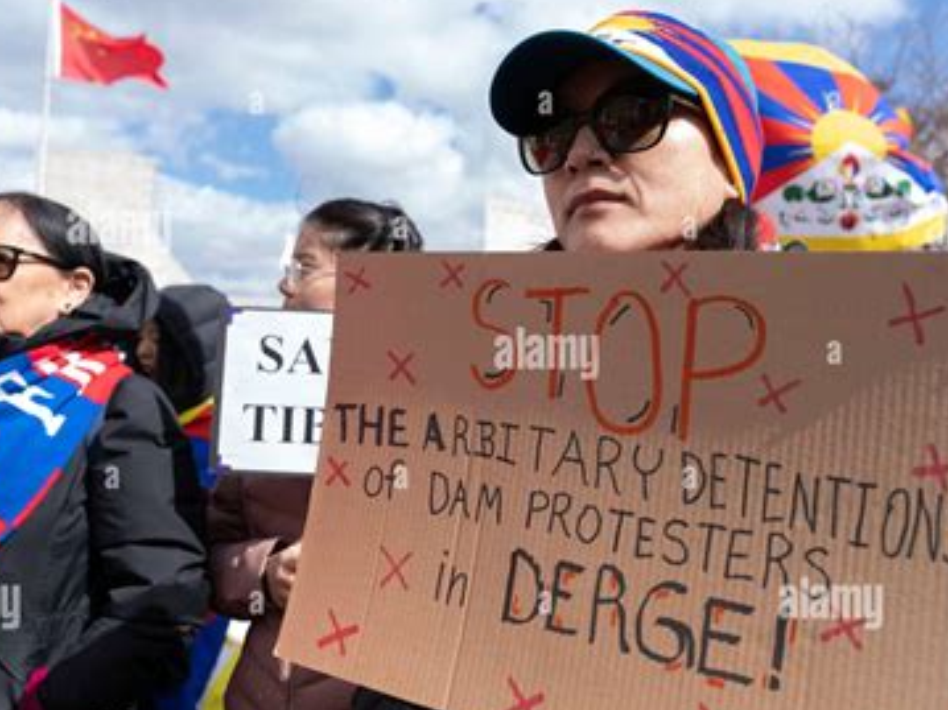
How much distance separates the camera from the protester wearing sunglasses @ column 606, row 193? -> 1.63 m.
The cardboard protest sign @ column 658, row 502 — depth? -> 1.51 m.
Tell me the distance between the protester wearing sunglasses @ column 606, row 193 and the eyeglasses @ column 608, row 128. -> 0.06 m.
